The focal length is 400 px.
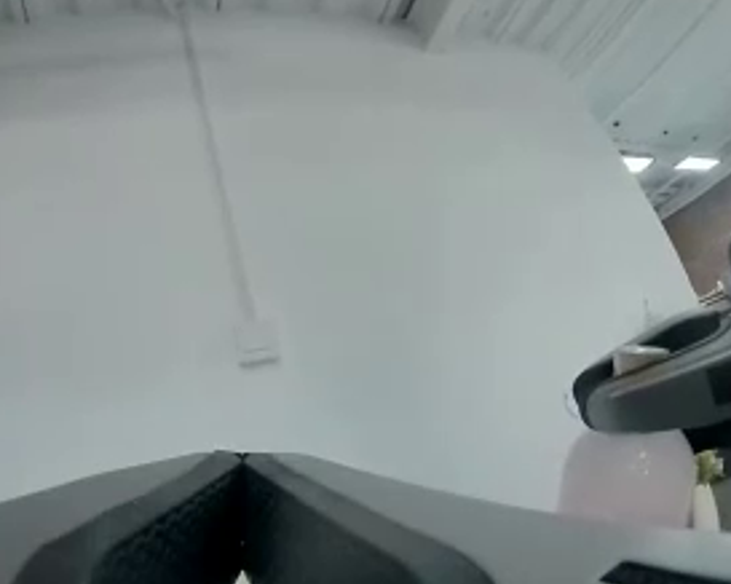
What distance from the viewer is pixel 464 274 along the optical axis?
118.5 cm

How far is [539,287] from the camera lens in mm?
1299

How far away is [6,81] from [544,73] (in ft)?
8.003

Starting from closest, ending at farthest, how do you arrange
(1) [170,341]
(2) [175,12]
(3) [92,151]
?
(1) [170,341], (3) [92,151], (2) [175,12]

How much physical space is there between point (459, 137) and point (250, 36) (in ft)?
2.765

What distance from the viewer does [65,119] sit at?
33.11 inches

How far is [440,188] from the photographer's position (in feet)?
4.206

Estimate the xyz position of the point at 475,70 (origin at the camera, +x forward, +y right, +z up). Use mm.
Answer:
(1712, 535, 966)

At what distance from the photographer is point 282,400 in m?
0.840

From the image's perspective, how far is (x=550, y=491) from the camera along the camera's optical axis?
104.8 cm

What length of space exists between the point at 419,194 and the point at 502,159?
0.473 m

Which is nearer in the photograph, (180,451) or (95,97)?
(180,451)

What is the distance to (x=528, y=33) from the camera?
200.2cm

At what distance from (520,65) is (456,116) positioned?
0.812 metres

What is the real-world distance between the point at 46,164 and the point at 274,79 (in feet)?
2.534

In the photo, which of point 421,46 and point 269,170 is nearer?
point 269,170

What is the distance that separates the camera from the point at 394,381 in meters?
0.969

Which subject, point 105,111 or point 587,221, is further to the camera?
point 587,221

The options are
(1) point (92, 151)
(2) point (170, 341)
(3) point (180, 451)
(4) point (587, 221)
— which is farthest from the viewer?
(4) point (587, 221)

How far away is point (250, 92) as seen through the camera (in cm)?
113.4

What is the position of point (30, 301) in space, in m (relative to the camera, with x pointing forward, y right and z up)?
(0.667, -0.701, -0.037)

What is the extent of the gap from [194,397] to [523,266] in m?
1.038

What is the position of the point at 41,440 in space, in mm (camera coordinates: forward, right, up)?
(596, -598, -312)
